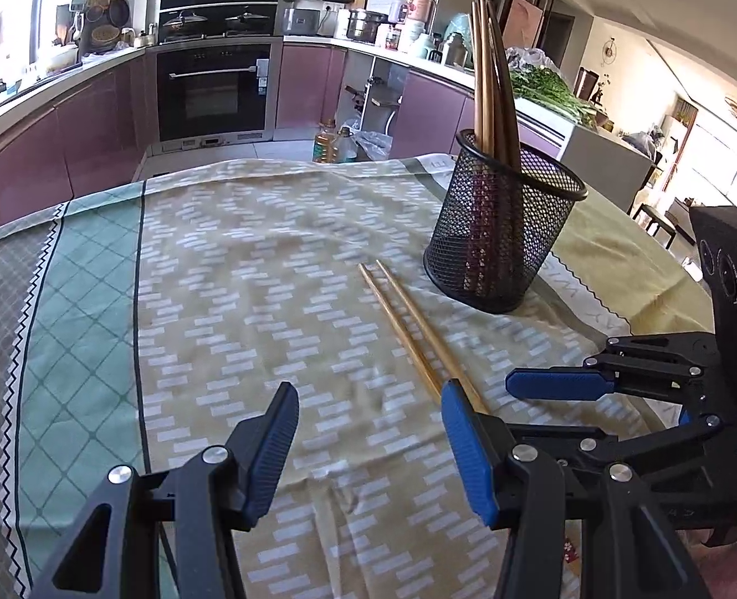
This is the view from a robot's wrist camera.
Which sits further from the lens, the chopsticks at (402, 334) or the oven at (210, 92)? oven
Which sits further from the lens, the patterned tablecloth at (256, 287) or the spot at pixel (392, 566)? patterned tablecloth at (256, 287)
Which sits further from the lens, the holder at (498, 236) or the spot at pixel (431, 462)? holder at (498, 236)
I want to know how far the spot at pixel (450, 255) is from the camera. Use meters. 0.212
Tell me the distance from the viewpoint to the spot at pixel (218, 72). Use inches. 65.2
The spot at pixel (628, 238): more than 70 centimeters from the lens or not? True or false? false
